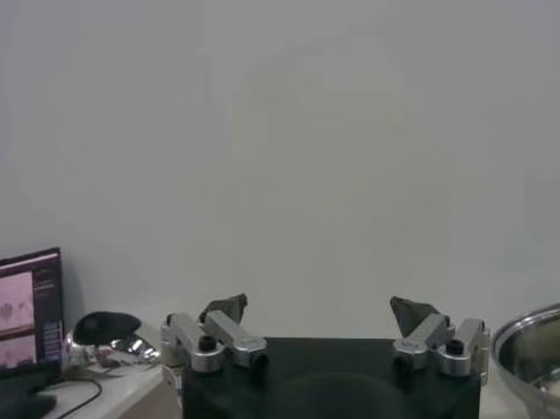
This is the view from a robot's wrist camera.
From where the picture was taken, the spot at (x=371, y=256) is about 68.3 cm away.
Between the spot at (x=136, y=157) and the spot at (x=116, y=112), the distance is 10.7 cm.
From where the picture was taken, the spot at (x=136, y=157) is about 79.8 cm away.
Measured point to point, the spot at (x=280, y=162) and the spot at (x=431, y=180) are 28.4 cm apart.
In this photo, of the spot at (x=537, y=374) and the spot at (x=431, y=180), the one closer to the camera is the spot at (x=537, y=374).
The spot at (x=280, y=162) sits 72.6 cm from the camera.
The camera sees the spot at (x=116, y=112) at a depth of 80.9 cm.
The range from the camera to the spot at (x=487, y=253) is 63.4 cm.
